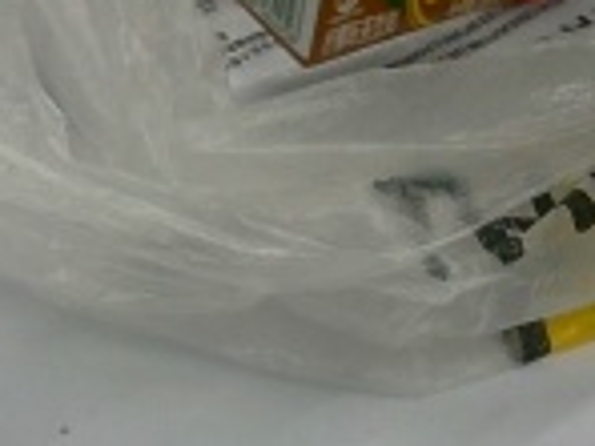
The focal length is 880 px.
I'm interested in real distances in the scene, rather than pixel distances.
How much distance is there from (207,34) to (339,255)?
0.184 feet

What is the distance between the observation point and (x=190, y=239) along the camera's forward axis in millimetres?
140

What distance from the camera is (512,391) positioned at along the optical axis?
0.560 feet

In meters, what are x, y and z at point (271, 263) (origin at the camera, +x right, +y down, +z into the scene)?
(-0.004, 0.007, 0.142)

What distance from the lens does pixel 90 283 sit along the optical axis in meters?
0.143

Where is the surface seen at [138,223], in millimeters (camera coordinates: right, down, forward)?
(-26, 0, 139)

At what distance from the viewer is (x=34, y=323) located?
0.164m

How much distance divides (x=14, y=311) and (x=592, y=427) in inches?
4.47

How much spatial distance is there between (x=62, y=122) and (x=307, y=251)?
4.6 cm

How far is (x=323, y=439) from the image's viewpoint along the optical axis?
155mm

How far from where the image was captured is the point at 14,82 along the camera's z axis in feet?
0.481

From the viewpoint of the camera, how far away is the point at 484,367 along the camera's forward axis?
0.562ft

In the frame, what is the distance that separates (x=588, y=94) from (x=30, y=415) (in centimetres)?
11.6

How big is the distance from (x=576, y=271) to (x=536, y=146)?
0.92 inches

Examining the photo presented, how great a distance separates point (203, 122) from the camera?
0.152 m

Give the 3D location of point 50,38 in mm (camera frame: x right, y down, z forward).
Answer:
(-43, -32, 153)

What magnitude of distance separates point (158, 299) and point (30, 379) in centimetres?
3.1

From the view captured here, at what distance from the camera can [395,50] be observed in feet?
0.815
